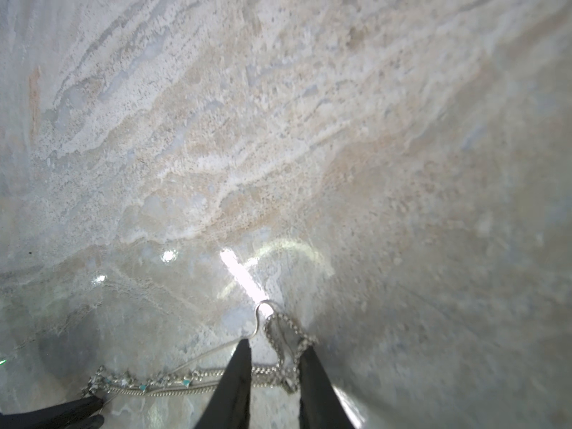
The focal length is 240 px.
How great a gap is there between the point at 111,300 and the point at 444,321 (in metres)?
0.183

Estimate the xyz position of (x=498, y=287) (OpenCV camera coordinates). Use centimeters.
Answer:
(6.2, 2.0, 7.2)

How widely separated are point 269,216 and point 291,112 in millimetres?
40

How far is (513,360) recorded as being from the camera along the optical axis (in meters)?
0.072

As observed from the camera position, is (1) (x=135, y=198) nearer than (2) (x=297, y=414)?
No

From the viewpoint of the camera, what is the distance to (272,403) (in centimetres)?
10.6

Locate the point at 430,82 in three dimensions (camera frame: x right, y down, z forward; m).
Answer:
(0.045, -0.038, 0.076)

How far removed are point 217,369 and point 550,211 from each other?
0.138m

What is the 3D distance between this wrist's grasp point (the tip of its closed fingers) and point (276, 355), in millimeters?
11

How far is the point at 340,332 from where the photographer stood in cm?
9.2

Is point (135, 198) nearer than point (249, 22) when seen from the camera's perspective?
No

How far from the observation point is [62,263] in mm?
178

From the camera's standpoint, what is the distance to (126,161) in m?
0.139

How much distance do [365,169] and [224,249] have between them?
70mm

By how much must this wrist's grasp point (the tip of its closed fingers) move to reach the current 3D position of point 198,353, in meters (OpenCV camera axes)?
(-0.043, 0.017, 0.028)

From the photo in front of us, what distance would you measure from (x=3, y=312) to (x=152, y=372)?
232 millimetres

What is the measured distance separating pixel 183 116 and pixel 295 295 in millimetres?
97

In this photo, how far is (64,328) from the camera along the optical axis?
0.183 meters

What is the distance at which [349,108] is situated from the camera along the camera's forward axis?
0.086 meters

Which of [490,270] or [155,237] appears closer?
[490,270]

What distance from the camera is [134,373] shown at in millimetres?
147

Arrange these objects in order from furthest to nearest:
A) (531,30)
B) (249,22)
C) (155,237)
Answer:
(155,237) > (249,22) > (531,30)

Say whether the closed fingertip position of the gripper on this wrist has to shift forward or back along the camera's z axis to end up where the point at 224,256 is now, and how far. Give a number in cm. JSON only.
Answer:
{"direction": "forward", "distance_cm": 1.8}

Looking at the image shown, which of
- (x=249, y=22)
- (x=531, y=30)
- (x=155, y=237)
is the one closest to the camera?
(x=531, y=30)

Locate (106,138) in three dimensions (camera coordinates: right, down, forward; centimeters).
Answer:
(-11.2, -4.5, 14.6)

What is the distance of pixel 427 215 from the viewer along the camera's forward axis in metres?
0.079

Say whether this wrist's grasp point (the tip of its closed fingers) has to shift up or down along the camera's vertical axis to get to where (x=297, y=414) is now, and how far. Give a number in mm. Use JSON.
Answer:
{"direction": "down", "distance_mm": 28}
